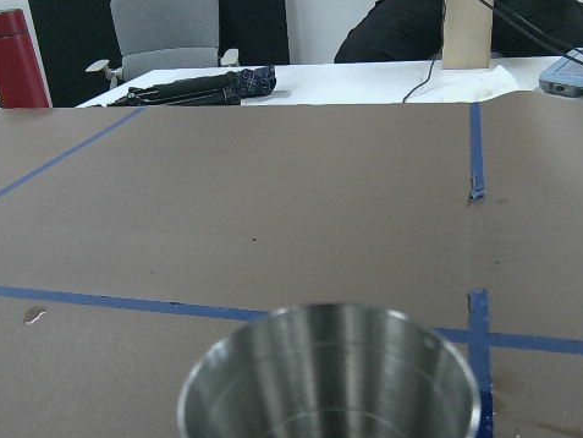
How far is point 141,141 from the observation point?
608mm

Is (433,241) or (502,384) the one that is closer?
(502,384)

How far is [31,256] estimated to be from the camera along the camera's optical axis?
1.301 ft

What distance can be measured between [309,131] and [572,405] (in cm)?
40.1

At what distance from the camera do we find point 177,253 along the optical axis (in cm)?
37.9

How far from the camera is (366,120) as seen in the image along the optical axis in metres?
0.597

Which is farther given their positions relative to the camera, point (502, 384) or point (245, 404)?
point (502, 384)

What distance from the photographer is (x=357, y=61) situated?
4.458 feet

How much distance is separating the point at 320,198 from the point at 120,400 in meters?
0.227

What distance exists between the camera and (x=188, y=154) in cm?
55.4

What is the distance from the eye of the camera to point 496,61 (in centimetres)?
118.8

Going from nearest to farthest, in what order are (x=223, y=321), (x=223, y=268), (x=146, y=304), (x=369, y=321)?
1. (x=369, y=321)
2. (x=223, y=321)
3. (x=146, y=304)
4. (x=223, y=268)

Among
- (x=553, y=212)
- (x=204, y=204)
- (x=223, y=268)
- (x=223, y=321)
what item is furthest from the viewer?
(x=204, y=204)

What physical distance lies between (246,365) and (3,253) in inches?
13.85

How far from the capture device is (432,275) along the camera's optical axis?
32.9cm

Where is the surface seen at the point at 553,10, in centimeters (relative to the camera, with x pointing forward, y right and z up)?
(132.0, 60.3, 48.1)

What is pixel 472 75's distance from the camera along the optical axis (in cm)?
112.1

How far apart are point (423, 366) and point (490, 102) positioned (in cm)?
55.3

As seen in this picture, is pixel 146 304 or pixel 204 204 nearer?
pixel 146 304

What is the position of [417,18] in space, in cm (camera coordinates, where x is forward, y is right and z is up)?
(139.2, 30.6, 48.6)

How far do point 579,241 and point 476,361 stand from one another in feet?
0.442

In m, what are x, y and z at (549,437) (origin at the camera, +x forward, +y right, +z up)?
(0.220, 0.100, -0.085)

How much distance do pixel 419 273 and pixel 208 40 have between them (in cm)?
219.1
